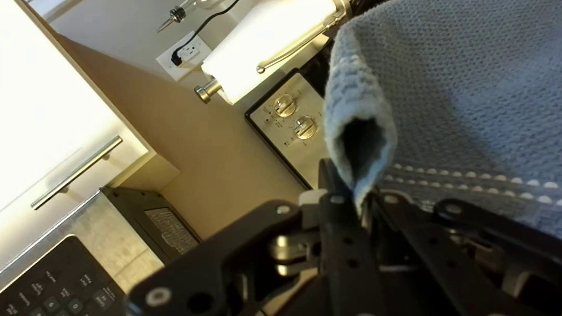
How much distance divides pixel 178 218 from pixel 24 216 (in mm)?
304

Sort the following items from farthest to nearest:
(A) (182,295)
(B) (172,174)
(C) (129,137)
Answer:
(B) (172,174)
(C) (129,137)
(A) (182,295)

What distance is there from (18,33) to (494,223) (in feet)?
2.314

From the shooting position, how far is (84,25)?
0.921 m

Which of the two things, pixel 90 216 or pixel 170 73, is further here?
pixel 170 73

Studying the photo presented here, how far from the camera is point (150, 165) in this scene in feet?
2.112

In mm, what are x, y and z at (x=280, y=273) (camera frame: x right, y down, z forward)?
(0, 38, 124)

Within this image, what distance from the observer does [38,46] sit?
0.587 m

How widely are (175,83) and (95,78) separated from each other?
0.627 ft

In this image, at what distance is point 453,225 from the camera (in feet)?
0.382

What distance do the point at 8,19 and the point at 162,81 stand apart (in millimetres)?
364

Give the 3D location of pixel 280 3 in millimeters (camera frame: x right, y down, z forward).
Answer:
(-1, -305, 742)

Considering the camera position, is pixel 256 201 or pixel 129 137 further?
pixel 256 201

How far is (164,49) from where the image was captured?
0.933 m

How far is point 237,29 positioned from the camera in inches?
29.38

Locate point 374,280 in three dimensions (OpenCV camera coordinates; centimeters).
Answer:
(2.0, 2.6, 8.2)

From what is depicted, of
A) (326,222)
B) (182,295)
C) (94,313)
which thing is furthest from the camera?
(94,313)

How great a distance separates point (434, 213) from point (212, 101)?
84.6 centimetres

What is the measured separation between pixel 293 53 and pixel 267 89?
184 mm

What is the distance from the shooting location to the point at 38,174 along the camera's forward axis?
569 millimetres

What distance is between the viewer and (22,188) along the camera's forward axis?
56.4 centimetres

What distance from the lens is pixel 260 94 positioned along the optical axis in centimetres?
91.2
